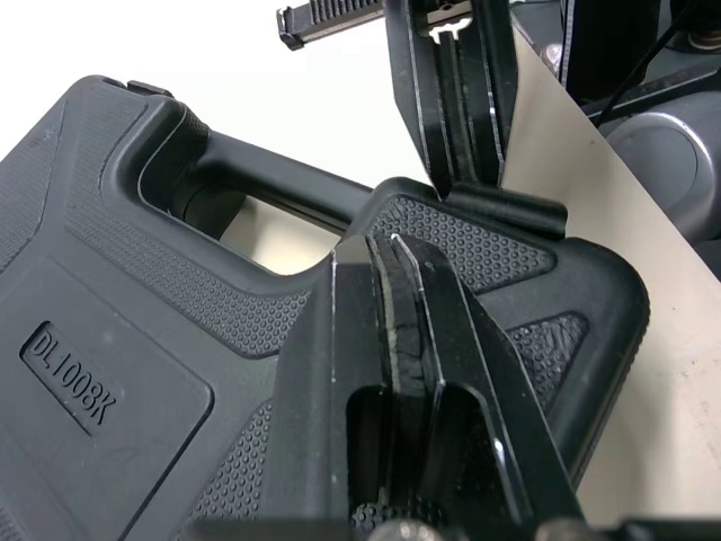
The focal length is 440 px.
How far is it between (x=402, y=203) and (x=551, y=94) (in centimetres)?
13.3

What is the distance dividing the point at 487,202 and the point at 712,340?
9.0 centimetres

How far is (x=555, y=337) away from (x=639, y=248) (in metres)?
0.089

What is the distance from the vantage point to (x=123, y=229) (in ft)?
0.465

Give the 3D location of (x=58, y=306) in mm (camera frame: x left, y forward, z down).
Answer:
(92, 134, 11)

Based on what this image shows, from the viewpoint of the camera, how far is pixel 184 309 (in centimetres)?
12.0

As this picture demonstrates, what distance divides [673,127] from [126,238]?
32.2 cm

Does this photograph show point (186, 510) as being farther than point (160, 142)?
No

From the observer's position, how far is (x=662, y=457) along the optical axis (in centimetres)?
12.5

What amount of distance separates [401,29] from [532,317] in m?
0.077

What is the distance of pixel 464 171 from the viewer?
0.116 meters

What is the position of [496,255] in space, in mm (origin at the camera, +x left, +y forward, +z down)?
(-31, 102, -3)

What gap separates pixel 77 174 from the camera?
0.513 ft

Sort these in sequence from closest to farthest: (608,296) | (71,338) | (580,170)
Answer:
(608,296)
(71,338)
(580,170)

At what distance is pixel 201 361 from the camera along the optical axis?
11.0 centimetres

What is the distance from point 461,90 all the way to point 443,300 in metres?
0.068

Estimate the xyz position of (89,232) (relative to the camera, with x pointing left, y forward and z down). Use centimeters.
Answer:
(8.9, 14.5, -1.2)

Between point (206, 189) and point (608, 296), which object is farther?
point (206, 189)

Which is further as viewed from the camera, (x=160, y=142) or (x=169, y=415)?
(x=160, y=142)

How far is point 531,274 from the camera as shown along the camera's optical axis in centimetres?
9.8

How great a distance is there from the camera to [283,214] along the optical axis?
0.654ft

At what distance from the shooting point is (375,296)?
0.069 metres

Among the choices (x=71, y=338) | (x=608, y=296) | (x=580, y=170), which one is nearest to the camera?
(x=608, y=296)
